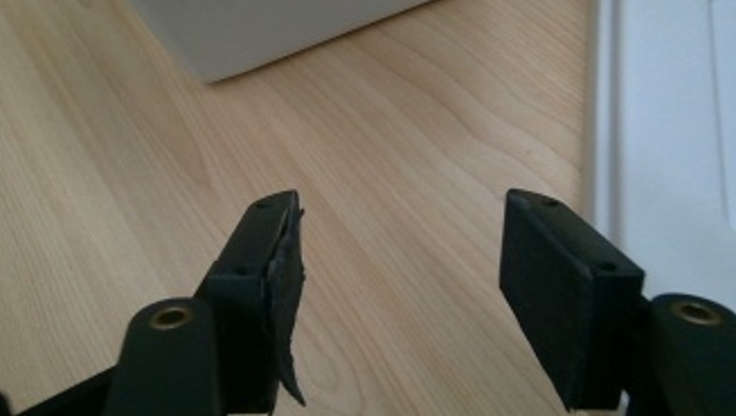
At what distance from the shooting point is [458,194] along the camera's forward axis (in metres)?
0.21

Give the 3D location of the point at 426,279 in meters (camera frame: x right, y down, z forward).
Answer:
(0.023, 0.028, 0.195)

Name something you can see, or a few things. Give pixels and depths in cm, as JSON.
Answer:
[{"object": "lid", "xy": [716, 82], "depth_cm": 18.9}]

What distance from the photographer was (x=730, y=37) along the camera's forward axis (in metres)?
0.19

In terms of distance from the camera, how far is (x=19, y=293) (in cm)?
21.3

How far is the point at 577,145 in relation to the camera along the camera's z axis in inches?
8.19

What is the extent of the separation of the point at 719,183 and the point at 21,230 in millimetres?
289

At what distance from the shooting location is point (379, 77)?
0.23 m

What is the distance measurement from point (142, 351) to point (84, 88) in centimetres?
23.6

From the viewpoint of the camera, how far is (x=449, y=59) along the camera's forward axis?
0.753 ft

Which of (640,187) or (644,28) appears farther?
(644,28)

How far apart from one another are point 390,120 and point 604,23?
0.328 feet

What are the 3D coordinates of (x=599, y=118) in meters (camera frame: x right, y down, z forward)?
(0.092, -0.036, 0.193)

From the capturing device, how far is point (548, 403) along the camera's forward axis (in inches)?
6.91

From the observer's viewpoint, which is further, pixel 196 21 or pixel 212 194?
pixel 212 194

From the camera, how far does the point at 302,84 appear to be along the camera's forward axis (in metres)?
0.23

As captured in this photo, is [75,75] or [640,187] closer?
[640,187]

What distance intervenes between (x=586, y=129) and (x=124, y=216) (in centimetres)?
20.5
